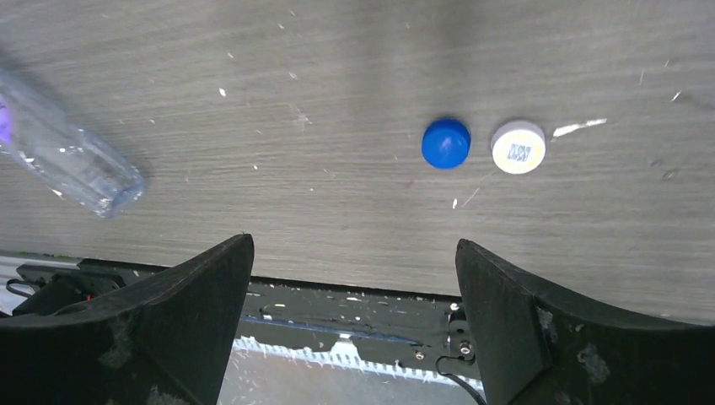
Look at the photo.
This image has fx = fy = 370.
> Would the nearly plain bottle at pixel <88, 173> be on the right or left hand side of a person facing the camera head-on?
right
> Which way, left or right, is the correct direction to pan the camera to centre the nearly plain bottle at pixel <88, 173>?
left
